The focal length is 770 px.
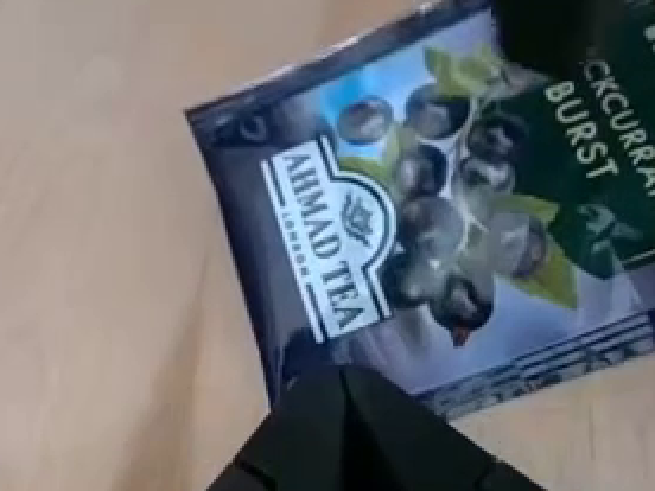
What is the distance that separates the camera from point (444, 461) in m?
0.07

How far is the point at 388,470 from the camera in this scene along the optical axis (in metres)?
0.07

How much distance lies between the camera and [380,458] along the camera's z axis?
7.7 centimetres

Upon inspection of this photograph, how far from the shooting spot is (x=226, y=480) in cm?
6.9
